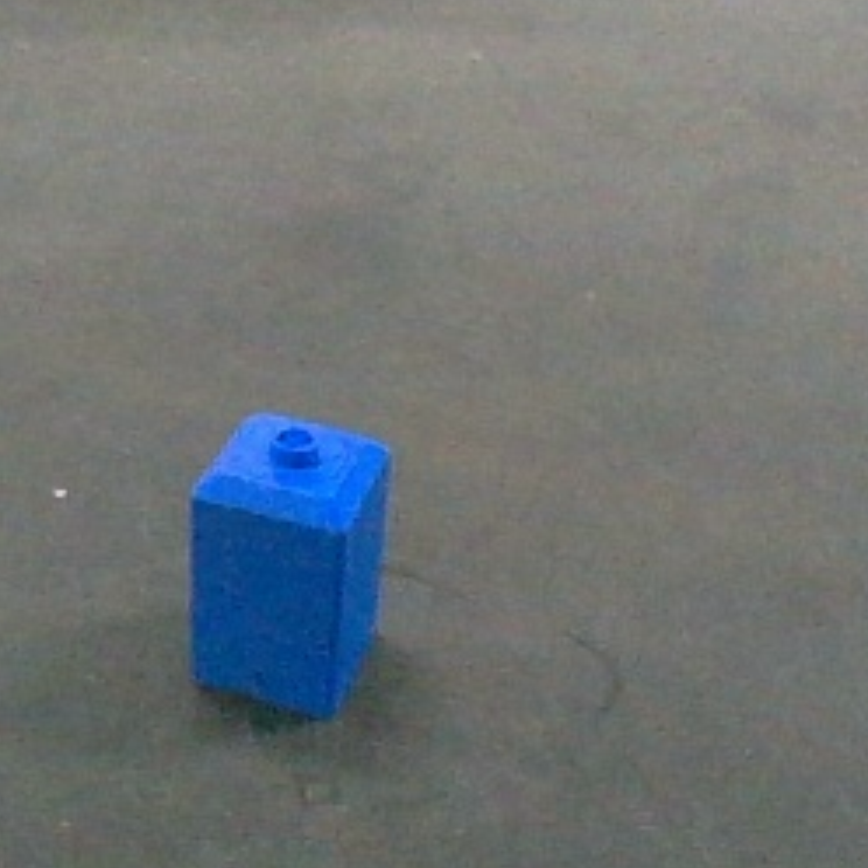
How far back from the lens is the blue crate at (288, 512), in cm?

36.8 centimeters

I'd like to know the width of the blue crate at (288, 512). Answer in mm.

54 millimeters

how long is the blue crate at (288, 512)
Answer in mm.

81 millimeters

